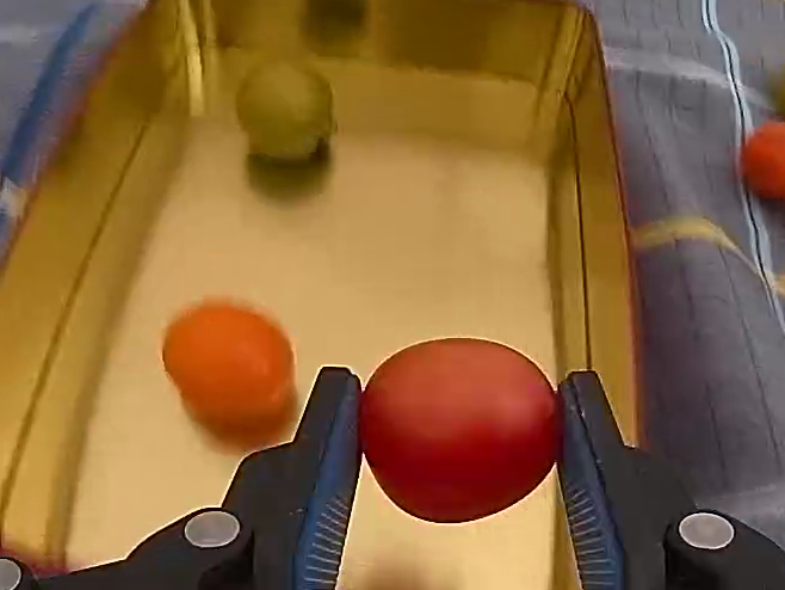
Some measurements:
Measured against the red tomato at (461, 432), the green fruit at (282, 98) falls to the left in the image.
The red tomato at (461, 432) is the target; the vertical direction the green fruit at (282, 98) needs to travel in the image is down.
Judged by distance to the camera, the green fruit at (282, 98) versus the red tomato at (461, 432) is farther.
